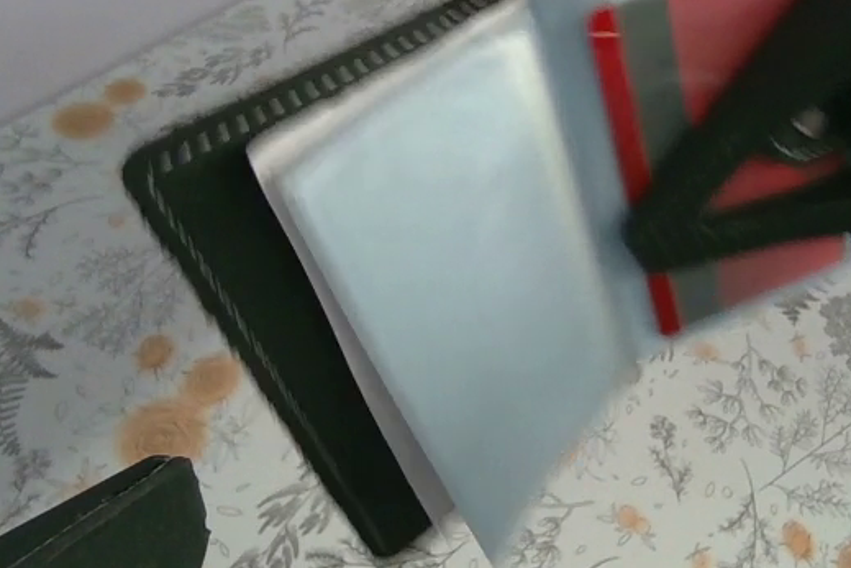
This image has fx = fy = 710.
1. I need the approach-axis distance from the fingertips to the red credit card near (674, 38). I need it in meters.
~0.073 meters
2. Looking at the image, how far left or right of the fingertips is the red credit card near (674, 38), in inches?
1.1 inches right
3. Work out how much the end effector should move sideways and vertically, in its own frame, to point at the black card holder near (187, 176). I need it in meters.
0.050 meters left, then 0.037 meters up
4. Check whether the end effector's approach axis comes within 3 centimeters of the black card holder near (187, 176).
no
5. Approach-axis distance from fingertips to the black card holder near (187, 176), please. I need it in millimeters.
~24 millimeters
